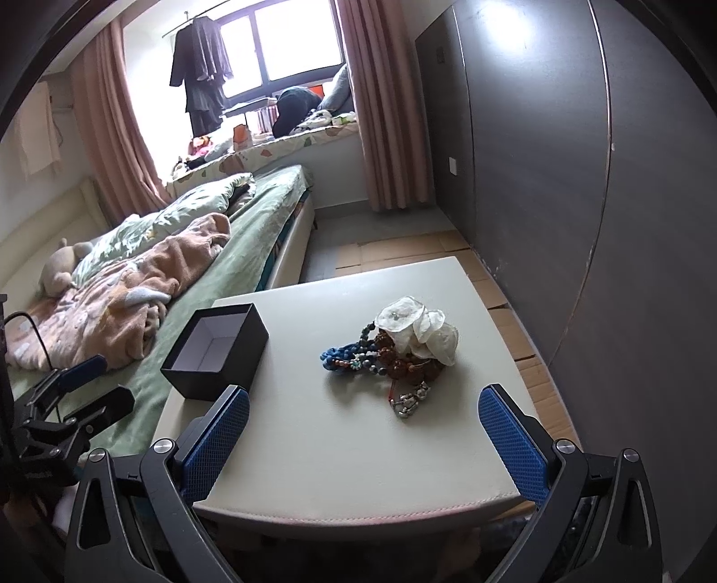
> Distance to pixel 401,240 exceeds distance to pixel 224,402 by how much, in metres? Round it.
From the viewpoint, pixel 401,240 is farther than pixel 224,402 by approximately 1.4 m.
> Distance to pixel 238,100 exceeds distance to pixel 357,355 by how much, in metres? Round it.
From the viewpoint, pixel 238,100 is farther than pixel 357,355 by approximately 1.6 m.
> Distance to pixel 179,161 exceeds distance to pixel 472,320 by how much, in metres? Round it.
From the viewpoint, pixel 179,161 is farther than pixel 472,320 by approximately 1.5 m.
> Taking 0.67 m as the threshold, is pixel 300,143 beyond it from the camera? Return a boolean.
true
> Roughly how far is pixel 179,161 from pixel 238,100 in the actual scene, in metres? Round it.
Pixel 238,100 lies at a distance from pixel 179,161 of about 0.9 m.
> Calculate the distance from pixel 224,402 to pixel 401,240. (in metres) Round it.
The distance of pixel 224,402 from pixel 401,240 is about 1.5 m.
